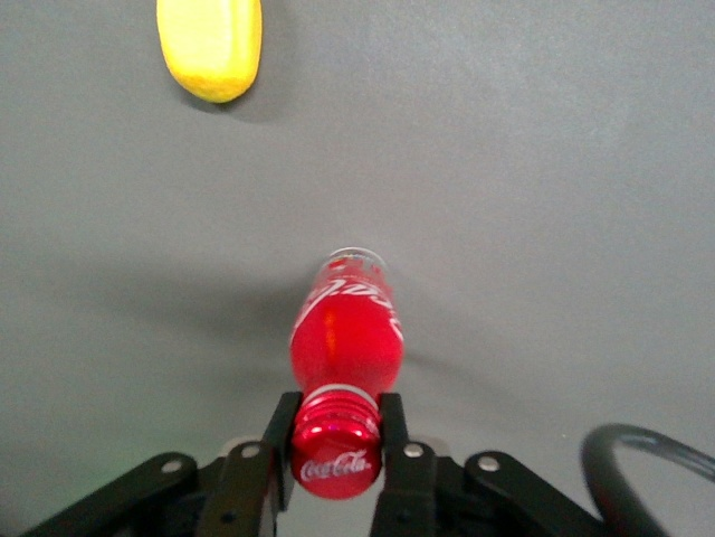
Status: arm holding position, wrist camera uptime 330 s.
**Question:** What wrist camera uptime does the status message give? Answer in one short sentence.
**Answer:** The wrist camera uptime is 330 s.

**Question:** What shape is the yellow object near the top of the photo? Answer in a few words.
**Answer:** Oblong with rounded corners

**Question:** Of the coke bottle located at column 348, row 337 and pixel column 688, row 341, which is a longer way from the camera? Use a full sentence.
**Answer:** Of the pair the coke bottle located at column 348, row 337 and pixel column 688, row 341, the one farther out is pixel column 688, row 341.

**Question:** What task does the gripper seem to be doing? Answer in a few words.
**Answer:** Grasping a small bottle

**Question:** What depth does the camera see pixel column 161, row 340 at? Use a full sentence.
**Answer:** The camera sees pixel column 161, row 340 at a depth of 30.5 cm.

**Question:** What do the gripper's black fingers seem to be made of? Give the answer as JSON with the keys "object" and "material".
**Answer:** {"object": "gripper fingers", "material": "metal or hard plastic"}

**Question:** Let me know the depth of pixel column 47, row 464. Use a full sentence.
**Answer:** Pixel column 47, row 464 sits 32.7 cm from the camera.

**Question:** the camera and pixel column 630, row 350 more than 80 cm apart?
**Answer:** no

